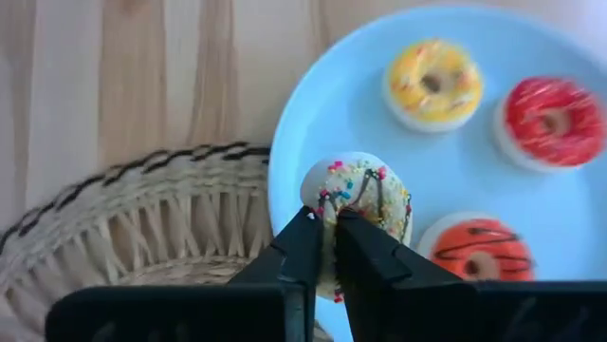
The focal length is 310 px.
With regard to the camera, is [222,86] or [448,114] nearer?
[448,114]

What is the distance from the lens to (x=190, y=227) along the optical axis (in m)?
0.166

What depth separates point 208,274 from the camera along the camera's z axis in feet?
0.530

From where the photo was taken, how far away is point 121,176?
0.173 m

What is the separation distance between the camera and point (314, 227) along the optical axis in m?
0.086

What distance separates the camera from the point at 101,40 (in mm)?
193

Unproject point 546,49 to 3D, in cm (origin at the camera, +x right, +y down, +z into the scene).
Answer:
(13.1, -6.4, 16.3)

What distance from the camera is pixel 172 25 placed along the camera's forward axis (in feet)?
0.630

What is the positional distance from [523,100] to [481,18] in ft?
0.162

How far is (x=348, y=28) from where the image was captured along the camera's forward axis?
186 mm

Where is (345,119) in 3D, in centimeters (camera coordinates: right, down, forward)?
(2.4, -2.8, 17.0)

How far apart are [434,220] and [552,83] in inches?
3.60

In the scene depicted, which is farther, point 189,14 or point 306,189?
point 189,14

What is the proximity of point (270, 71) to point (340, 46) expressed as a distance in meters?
0.045

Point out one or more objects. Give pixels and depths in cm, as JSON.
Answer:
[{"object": "pale blue plate", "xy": [313, 142], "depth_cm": 16.4}, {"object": "woven mat", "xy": [142, 228], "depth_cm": 16.8}]

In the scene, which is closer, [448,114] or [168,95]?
[448,114]

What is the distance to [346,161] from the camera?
108 mm

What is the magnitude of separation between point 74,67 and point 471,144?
241 mm
